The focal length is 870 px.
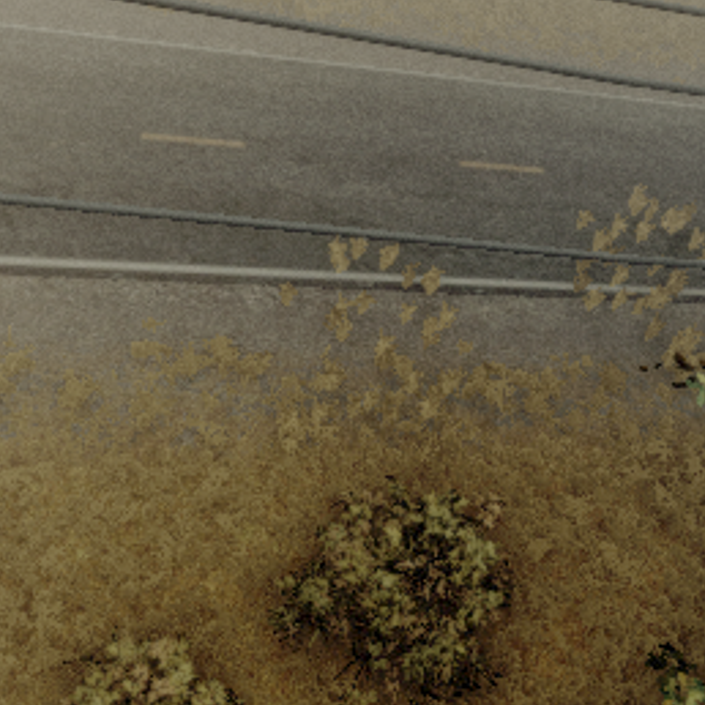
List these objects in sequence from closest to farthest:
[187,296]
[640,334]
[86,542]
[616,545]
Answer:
[86,542] < [616,545] < [187,296] < [640,334]

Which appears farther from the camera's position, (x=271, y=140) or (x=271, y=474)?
(x=271, y=140)

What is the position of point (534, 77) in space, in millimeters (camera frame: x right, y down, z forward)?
(5278, -7964, 24012)

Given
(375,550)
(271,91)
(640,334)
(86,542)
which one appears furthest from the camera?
(271,91)

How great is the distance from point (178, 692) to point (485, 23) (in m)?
20.4

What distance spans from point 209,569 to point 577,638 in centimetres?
620

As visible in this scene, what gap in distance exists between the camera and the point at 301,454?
16056mm

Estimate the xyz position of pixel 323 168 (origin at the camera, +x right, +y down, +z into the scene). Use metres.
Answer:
(-0.60, -4.30, 19.88)

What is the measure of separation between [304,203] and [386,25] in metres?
8.12

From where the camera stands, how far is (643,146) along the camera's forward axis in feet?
74.3

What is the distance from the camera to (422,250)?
62.5ft

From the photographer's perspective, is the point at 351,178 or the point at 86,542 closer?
the point at 86,542

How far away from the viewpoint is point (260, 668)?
1397cm

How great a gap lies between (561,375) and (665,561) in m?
4.05

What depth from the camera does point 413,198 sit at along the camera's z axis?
65.2ft

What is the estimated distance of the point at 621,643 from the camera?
15065 mm

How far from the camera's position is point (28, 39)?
2073cm

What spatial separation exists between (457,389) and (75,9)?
13907mm

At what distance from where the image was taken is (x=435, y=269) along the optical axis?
59.1ft

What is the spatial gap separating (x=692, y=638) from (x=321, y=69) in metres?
15.5

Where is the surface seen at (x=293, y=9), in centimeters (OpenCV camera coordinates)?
(-161, -968, 2377)

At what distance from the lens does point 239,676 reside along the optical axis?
13669mm
